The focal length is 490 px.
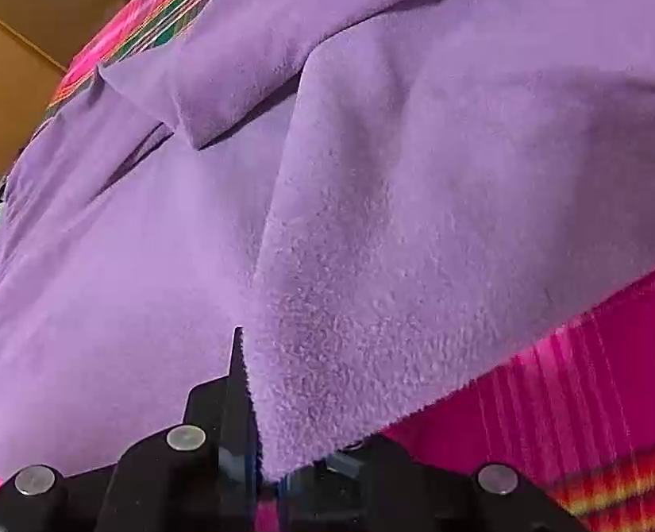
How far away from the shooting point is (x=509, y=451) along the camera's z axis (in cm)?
11.6

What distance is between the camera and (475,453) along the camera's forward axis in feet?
0.40

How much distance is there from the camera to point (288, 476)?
3.22 inches

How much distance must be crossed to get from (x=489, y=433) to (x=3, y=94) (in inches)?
53.86

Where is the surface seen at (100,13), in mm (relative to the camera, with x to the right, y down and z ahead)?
(-650, -731, 1165)

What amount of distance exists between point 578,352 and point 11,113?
4.635 feet

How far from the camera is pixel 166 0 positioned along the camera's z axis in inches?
20.01

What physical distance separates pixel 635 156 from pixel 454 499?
0.322 ft

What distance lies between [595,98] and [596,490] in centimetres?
10.4

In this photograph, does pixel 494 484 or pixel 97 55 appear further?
pixel 97 55

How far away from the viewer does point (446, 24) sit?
0.549 ft

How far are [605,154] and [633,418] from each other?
69 mm

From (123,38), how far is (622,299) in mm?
618

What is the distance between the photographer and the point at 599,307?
11.6cm

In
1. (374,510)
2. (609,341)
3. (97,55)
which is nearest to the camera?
(374,510)

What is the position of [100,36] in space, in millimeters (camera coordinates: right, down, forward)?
(-351, -358, 641)

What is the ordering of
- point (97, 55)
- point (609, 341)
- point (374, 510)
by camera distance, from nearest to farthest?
point (374, 510) → point (609, 341) → point (97, 55)

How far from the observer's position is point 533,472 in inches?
4.32

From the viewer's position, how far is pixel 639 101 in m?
0.11

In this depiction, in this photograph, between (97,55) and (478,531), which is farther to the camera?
(97,55)

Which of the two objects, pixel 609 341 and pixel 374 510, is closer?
pixel 374 510

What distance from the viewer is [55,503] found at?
0.208 feet

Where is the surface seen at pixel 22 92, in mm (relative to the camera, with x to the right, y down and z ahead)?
(-788, -441, 1027)
